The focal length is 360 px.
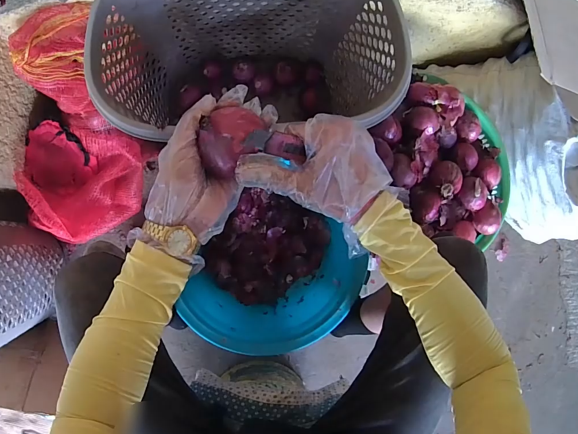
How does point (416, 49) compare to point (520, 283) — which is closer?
point (416, 49)

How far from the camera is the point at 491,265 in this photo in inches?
35.42

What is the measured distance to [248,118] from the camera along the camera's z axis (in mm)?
311

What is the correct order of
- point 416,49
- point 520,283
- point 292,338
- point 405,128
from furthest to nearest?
point 520,283
point 416,49
point 292,338
point 405,128

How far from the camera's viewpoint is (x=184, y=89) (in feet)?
2.51

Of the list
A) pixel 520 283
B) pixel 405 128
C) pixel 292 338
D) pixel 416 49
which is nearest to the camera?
pixel 405 128

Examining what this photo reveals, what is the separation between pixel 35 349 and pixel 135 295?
672 mm

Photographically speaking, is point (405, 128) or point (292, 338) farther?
point (292, 338)

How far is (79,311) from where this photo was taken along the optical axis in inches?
11.85

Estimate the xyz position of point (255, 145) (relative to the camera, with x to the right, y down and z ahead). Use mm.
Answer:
(-28, -62, 305)

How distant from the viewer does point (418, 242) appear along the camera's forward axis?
32.4cm

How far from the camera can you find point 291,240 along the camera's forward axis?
2.605 feet

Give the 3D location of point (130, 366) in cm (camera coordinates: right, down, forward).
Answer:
(-13.6, 13.5, 27.3)

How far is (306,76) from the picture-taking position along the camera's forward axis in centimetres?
78.3

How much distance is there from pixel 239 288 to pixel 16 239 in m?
0.50

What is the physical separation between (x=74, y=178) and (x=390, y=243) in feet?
2.12

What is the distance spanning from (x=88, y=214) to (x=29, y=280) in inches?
7.52

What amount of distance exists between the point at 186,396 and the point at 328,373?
52.1 centimetres

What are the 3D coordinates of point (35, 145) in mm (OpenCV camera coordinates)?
(-542, -162, 619)

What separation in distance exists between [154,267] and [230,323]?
439mm

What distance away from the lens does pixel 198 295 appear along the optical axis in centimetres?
68.5

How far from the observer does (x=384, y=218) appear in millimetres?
330
